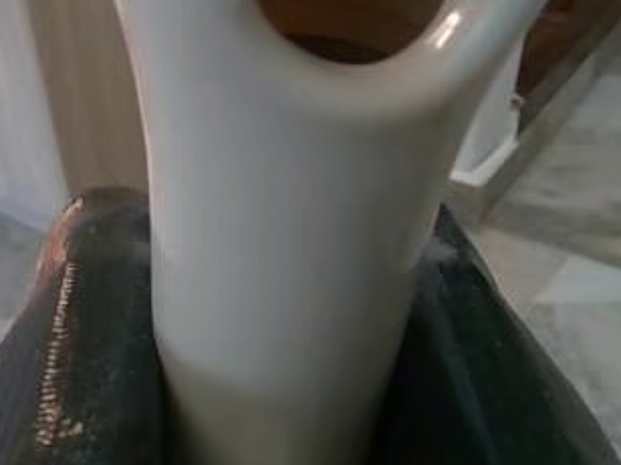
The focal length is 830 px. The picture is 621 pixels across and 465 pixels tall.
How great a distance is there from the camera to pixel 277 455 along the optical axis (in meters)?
0.069

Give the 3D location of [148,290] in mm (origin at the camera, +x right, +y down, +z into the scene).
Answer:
(-14, 5, 69)

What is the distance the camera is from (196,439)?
68 millimetres

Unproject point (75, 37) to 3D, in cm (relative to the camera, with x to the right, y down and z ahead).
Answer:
(-31.7, -26.5, 107.0)

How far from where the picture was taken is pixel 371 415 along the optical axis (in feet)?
0.239

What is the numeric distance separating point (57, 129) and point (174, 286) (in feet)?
3.621

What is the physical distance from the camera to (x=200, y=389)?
6.5cm

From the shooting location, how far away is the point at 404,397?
0.073 meters

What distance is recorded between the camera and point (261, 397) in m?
0.065

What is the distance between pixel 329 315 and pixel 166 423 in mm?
19

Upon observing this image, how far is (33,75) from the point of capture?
3.477 feet

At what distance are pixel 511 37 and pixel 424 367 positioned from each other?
29 millimetres

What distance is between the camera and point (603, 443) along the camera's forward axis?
0.071 meters

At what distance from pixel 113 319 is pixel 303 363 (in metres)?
0.015

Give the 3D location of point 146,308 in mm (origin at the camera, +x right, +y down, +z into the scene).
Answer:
(-14, 6, 68)

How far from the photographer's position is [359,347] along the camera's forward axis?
2.53 inches
